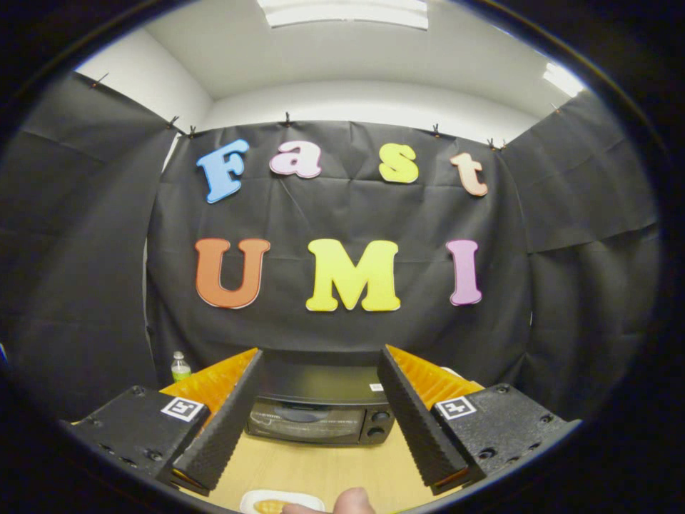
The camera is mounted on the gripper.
Input: Need depth of the point at (293, 159) from the camera. I need it in mm.
Output: 968
Input: Need depth of the toaster oven @ (320, 407) from the camera. I need it in mm.
Output: 362
Input: Need depth of the small bottle @ (180, 366) from the camera. I need it in mm.
Output: 459
Input: Need depth of the point at (351, 320) from the camera. I need it in mm.
Output: 799
Input: Need depth of the point at (415, 345) from the camera. I need it in mm.
Output: 785
